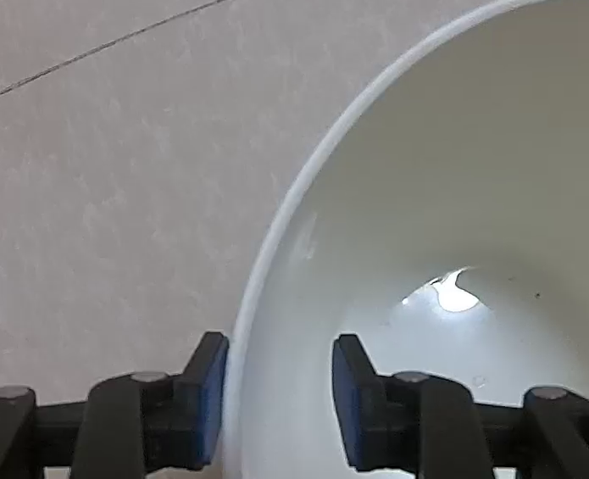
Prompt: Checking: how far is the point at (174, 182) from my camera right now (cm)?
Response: about 44.0 centimeters

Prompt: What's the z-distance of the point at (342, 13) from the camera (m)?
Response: about 0.458 meters

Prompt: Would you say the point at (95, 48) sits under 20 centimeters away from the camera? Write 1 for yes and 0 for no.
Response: 0

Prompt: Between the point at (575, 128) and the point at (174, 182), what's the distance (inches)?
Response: about 11.7 inches

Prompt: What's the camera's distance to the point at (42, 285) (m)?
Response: about 0.431 meters

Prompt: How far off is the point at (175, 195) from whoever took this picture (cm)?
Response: about 43.9 centimeters

